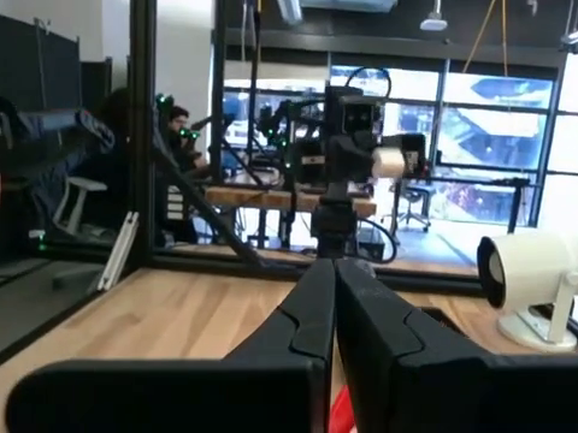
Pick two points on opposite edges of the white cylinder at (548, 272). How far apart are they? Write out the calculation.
Physical size ~ 9.8 cm
Endpoints: (543, 231), (552, 303)
Apparent size = sqrt((552 - 543)**2 + (303 - 231)**2) = 73 px
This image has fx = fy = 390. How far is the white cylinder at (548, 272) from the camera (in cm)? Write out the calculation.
Depth = focal length * physical size / apparent size = 390 * 9.8 / 73 = 52.4 cm
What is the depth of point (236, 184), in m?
1.865
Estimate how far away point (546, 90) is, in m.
4.078
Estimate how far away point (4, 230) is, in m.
0.726
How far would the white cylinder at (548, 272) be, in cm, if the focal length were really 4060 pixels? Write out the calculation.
Depth = focal length * physical size / apparent size = 4060 * 9.8 / 73 = 545.0 cm
